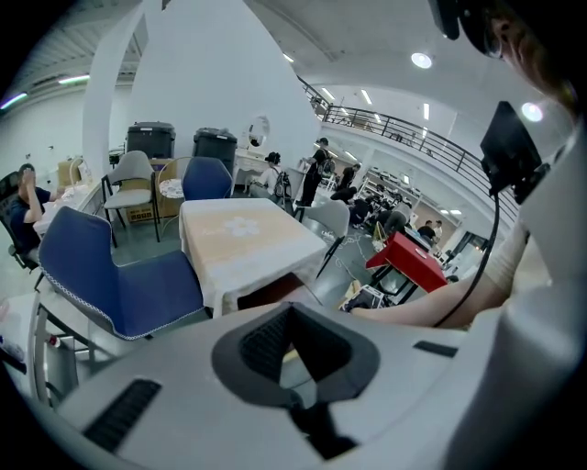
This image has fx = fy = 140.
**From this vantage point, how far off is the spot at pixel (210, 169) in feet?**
around 3.4 feet

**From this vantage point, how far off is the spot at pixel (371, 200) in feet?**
around 14.0 feet

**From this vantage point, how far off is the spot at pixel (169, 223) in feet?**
around 4.4 feet

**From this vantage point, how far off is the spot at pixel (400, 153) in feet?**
around 10.5 feet

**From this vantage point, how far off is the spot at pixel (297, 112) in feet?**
around 8.3 feet

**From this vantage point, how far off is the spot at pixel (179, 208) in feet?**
around 4.8 feet

